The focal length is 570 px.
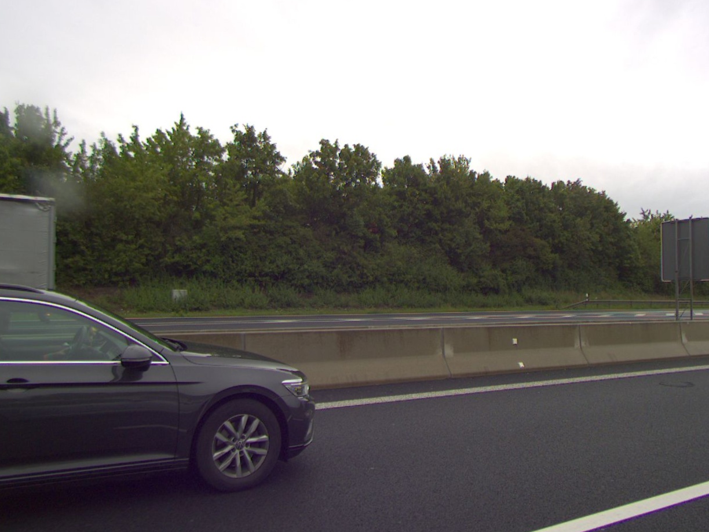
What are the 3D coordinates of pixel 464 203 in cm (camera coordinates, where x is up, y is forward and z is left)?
(521, 4970, -947)

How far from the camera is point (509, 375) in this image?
9.15 metres

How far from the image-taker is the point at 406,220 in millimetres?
48738

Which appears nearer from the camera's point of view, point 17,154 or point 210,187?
point 17,154

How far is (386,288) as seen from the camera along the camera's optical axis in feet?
140

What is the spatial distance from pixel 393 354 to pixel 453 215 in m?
42.6

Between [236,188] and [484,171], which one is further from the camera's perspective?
[484,171]

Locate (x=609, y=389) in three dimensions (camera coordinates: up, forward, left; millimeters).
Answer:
(-1721, 8293, -3673)

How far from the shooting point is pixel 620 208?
6465 cm

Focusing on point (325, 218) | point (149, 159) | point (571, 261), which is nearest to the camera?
point (149, 159)

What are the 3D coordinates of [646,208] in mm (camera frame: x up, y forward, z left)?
(7352, 77437, -38891)

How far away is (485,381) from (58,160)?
27.5 m

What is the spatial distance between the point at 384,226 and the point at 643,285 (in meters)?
38.9

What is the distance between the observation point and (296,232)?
39.1m

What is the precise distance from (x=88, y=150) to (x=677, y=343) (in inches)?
1186

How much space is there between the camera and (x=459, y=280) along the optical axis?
47203 millimetres

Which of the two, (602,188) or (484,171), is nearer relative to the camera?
(484,171)

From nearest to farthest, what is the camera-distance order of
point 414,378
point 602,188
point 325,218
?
1. point 414,378
2. point 325,218
3. point 602,188

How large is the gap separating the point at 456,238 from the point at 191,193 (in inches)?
852

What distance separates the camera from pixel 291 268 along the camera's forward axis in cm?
3806

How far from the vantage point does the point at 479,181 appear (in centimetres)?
5218

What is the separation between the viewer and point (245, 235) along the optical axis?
3661cm

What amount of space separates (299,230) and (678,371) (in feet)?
102
